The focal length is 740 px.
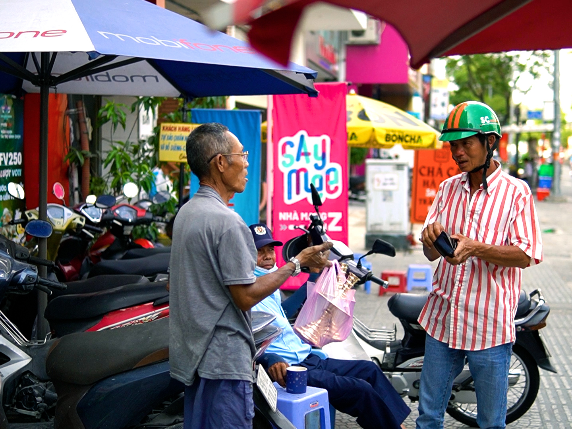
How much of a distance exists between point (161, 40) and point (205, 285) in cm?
178

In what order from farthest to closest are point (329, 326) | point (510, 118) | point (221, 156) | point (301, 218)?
point (510, 118), point (301, 218), point (329, 326), point (221, 156)

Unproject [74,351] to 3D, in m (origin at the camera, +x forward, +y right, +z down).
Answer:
(3.63, -1.03, 0.67)

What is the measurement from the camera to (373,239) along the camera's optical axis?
12970mm

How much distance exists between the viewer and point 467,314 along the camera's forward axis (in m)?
3.33

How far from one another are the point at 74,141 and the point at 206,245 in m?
6.04

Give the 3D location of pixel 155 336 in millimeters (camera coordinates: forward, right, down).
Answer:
(3643, -638, 599)

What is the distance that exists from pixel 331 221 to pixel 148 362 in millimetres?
5023

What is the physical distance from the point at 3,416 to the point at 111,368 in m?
0.74

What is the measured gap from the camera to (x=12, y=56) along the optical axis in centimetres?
540

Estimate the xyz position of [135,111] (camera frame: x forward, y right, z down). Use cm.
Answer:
(928, -188, -129)

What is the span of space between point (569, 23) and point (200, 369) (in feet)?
5.77

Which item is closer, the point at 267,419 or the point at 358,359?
the point at 267,419

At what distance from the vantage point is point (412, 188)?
12550 millimetres

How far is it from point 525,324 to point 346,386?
1.31 m

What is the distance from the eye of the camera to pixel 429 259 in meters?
3.45

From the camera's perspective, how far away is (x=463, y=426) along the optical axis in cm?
492

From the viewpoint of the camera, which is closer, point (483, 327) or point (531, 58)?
point (483, 327)

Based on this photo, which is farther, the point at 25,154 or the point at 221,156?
the point at 25,154

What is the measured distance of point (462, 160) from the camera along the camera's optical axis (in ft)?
11.0

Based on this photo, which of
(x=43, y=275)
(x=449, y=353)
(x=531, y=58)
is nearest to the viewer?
(x=449, y=353)

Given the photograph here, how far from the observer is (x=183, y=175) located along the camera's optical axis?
7338 mm

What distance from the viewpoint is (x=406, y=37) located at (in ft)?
5.43
